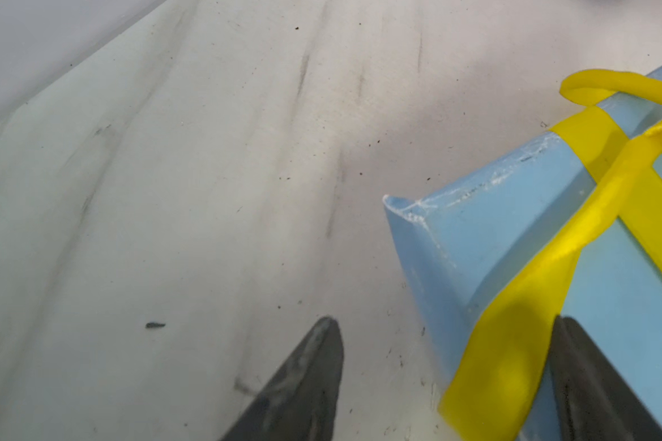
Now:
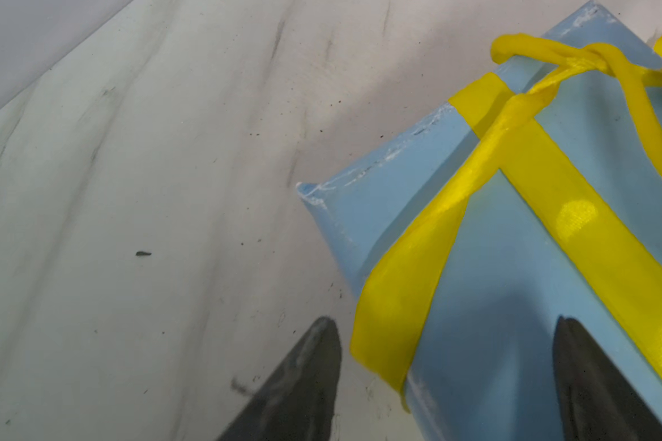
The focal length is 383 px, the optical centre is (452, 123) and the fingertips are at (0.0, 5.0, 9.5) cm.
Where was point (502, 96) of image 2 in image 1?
[616, 134]
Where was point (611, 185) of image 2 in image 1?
out of view
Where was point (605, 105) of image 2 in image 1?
out of view
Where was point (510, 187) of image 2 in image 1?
[627, 234]
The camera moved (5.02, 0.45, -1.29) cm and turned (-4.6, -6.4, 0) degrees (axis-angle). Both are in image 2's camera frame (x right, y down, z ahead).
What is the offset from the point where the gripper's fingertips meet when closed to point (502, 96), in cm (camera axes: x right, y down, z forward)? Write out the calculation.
Same point in image 1: (616, 134)
Lens distortion: small
With the camera's turn undone = (616, 134) rotated by (4.6, 6.4, 0) degrees = (670, 103)
Disparity in x = 670 - 502 = 168 px
Pixels from centre = 670 - 452 = 218 px
Depth = (focal length * move right - pixels from centre * move ahead) / disparity = (383 * 5.02 - 218 * (-1.29)) / 168 = (1922.66 - (-281.22)) / 168 = 2203.88 / 168 = 13.1 cm
Right of the camera = (x - centre x) * depth / focal length = (502 - 452) * 13.1 / 383 = 1.7 cm
Down from the camera = (y - centre y) * depth / focal length = (96 - 123) * 13.1 / 383 = -0.9 cm
Offset = (right, down, depth) - fingertips = (1.7, -0.9, 13.1) - (0.0, 5.0, 9.5) = (1.7, -5.9, 3.6) cm
Between the fingers? no
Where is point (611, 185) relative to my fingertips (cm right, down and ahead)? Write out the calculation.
Same point in image 1: out of view, so can't triangulate
Depth ≈ 11.8 cm
Right of the camera = (x - centre x) * depth / focal length = (611 - 452) * 11.8 / 383 = 4.9 cm
Down from the camera = (y - centre y) * depth / focal length = (185 - 123) * 11.8 / 383 = 1.9 cm
Offset = (right, down, depth) - fingertips = (4.9, 1.9, 11.8) - (0.0, 5.0, 9.5) = (4.9, -3.1, 2.3) cm
Between the fingers? no
